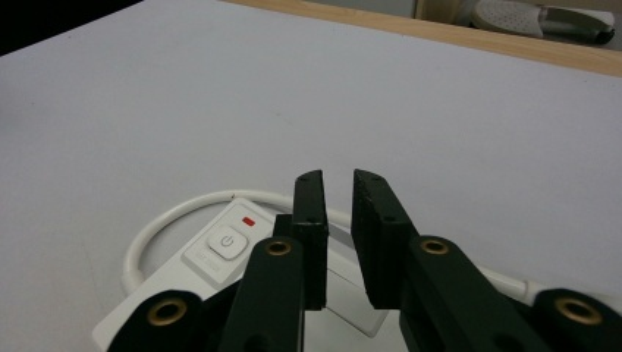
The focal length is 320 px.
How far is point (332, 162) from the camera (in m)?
0.212
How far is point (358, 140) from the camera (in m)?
0.225
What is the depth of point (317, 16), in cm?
42.4
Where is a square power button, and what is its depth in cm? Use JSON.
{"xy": [228, 242], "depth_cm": 14.4}
